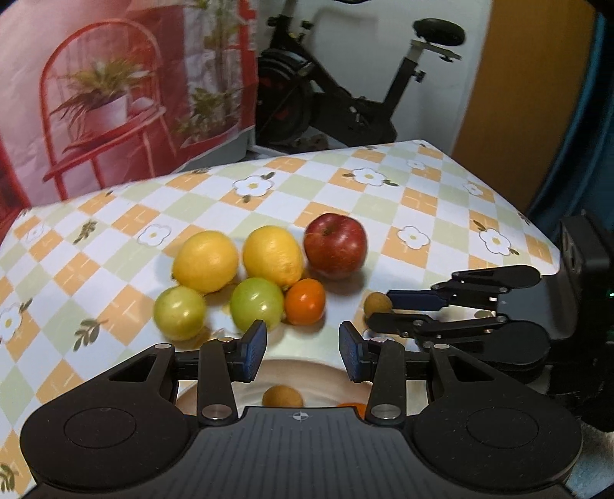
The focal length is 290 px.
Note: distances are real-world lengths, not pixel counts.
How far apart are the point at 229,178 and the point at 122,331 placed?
0.271 meters

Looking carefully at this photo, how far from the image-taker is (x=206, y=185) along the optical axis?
39.5cm

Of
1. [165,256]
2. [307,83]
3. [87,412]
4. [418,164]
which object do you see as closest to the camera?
[87,412]

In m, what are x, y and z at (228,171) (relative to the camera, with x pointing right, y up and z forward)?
(-0.112, 0.137, 0.425)

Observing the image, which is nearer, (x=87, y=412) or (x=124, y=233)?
(x=87, y=412)

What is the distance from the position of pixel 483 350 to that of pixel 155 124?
986 millimetres

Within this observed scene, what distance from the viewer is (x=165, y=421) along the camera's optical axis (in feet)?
0.172

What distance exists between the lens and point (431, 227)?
1.166ft

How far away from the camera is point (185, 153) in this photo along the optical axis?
958mm

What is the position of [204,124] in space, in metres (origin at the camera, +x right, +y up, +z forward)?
(-0.368, 0.516, 0.974)

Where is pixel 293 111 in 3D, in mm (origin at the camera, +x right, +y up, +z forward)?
(-32, 691, 1217)

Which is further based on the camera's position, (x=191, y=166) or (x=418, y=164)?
(x=191, y=166)

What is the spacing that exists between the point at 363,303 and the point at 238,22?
1140 millimetres

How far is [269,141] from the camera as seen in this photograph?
1.373m

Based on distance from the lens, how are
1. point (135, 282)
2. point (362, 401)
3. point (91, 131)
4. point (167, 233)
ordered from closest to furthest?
point (362, 401) < point (135, 282) < point (167, 233) < point (91, 131)

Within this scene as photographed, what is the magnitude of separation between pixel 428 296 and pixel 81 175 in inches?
33.69

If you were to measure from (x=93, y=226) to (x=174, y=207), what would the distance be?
0.422 ft

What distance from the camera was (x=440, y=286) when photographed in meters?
0.229

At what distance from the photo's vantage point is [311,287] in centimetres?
24.4

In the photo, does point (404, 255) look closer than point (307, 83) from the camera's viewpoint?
Yes

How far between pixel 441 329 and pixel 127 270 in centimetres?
30.9

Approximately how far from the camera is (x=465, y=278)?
0.226 meters

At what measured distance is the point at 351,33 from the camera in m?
1.060
